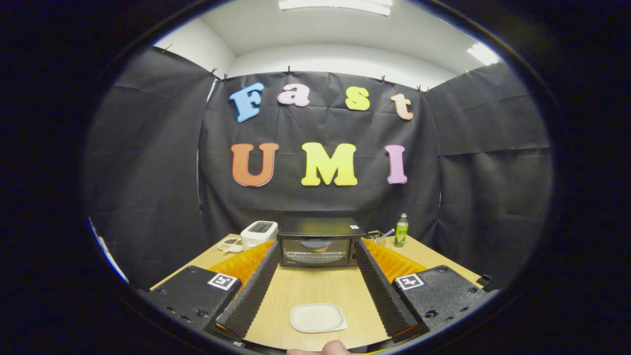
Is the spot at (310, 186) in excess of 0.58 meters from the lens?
Yes.
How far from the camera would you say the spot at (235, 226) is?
0.880 meters.
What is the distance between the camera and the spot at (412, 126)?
1.037 meters.
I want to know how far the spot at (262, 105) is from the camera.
0.955 meters.
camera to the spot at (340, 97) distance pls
1.028 meters.
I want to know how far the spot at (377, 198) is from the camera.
0.987 meters.
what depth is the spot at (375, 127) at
1.041 meters.
